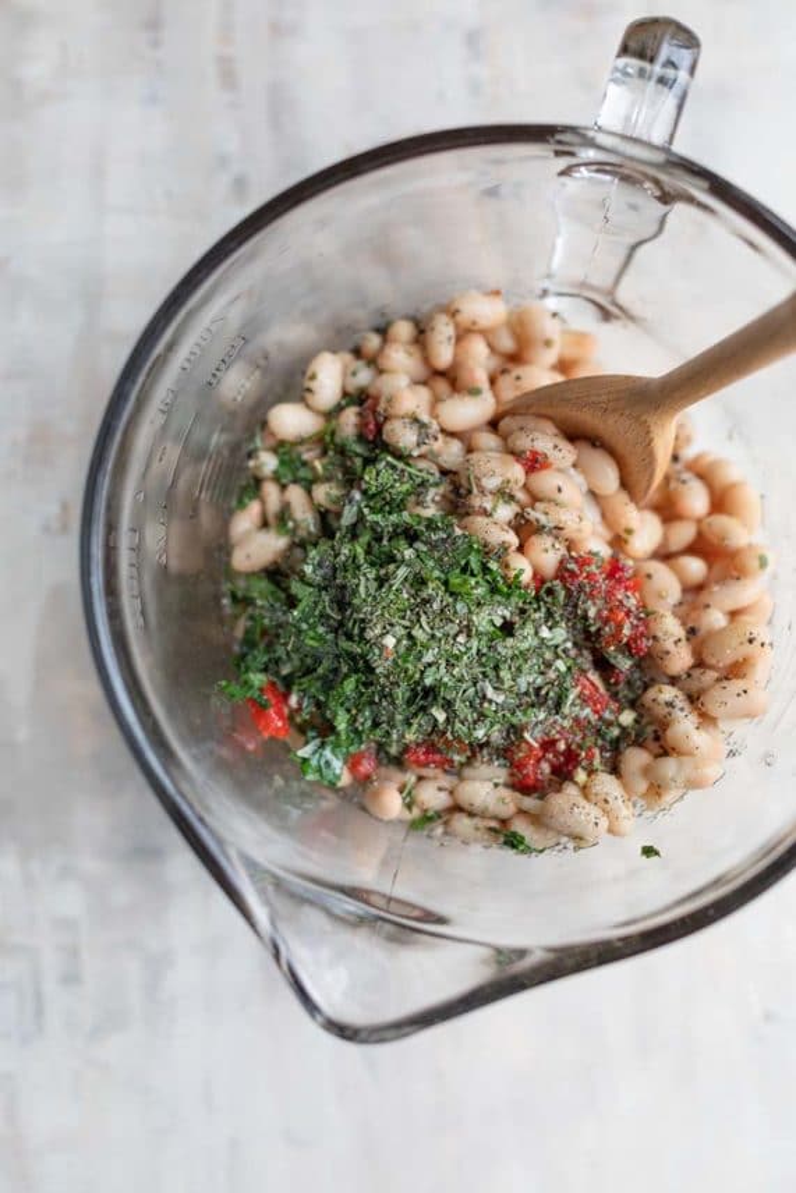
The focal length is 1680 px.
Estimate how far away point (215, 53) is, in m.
0.523
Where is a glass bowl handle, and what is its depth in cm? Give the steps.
Location: (615, 187)
Opposite edges: (570, 318), (671, 20)
Span in the image = sqrt((671 - 570)^2 + (318 - 20)^2) = 315 px
Physical span: about 8.4 cm
Depth = focal length * physical span / span in the image = 1680 * 8.4 / 315 = 44.8 cm
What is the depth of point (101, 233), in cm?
52.2
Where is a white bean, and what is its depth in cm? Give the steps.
Location: (739, 651)
Opposite edges: (701, 643), (770, 658)
Span in the image = sqrt((770 - 701)^2 + (658 - 643)^2) = 71 px
Physical span: about 1.9 cm
Depth = focal length * physical span / span in the image = 1680 * 1.9 / 71 = 45.0 cm
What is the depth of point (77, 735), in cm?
52.5
